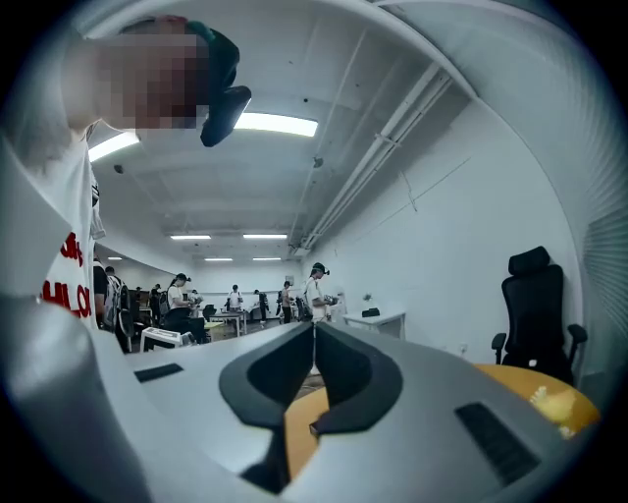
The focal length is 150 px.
Determine whether the point at (430, 152) is positioned at a distance of less than 10 ft from the camera. True or false?
true
i need the depth for the point at (221, 152)
A rough figure will do.
around 7 ft
Which has the larger distance to the camera, the point at (316, 216) or the point at (396, 334)?
the point at (316, 216)
Using depth, how far is the point at (220, 144) from the point at (316, 216)? A rough figure will do.
around 11 ft
Let me know the depth of the point at (368, 222). A rough figure will do.
around 9 ft
Checking: how far is the point at (442, 200) from my camera right now? A rough figure will do.
around 4 ft
